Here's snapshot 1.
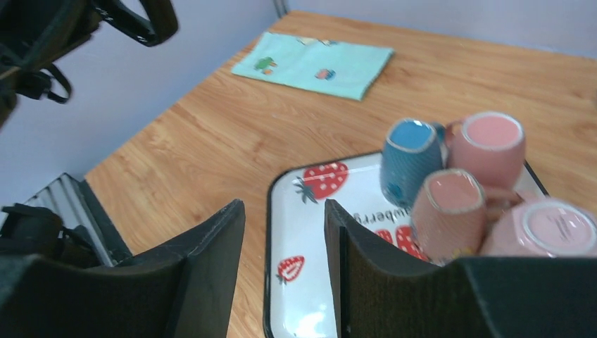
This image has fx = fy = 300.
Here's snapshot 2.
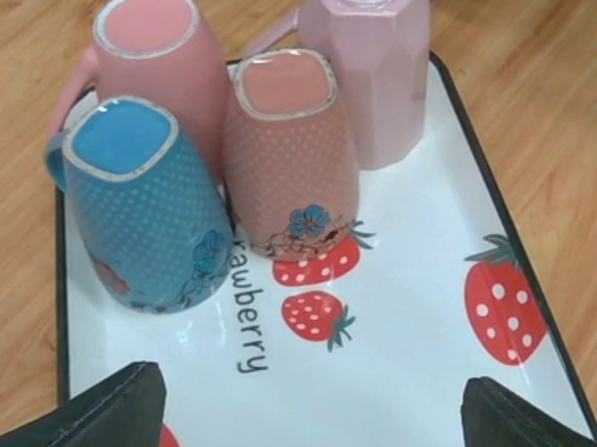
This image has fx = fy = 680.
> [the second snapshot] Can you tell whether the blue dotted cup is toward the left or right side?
left
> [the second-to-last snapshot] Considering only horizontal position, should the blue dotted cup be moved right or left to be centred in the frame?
left
